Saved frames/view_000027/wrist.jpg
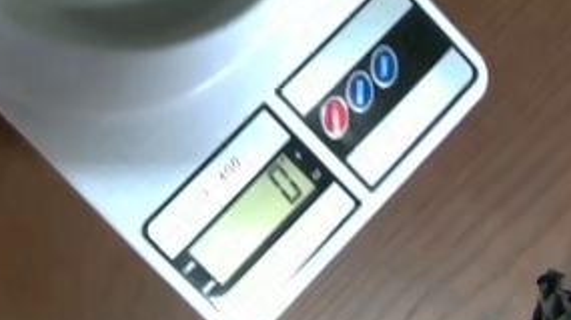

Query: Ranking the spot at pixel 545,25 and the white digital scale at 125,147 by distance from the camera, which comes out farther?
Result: The spot at pixel 545,25.
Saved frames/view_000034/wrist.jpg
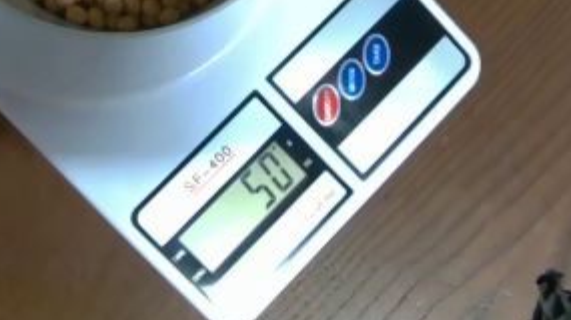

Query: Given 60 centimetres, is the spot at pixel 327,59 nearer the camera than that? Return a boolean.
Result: True
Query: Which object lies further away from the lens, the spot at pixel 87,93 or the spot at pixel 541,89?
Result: The spot at pixel 541,89.
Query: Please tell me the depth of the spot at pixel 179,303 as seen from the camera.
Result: 26.0 centimetres.
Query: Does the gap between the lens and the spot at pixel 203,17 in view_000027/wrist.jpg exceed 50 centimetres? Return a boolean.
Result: False
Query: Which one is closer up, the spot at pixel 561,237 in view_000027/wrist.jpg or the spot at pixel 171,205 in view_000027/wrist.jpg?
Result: The spot at pixel 171,205 in view_000027/wrist.jpg.
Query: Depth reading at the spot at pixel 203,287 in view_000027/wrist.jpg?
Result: 24.6 centimetres.
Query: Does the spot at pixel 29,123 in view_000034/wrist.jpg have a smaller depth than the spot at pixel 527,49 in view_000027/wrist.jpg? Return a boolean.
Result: True
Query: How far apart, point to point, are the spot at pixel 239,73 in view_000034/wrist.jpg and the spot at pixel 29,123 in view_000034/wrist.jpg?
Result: 8.0 centimetres.
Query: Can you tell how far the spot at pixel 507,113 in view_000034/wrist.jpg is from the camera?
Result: 28.6 centimetres.
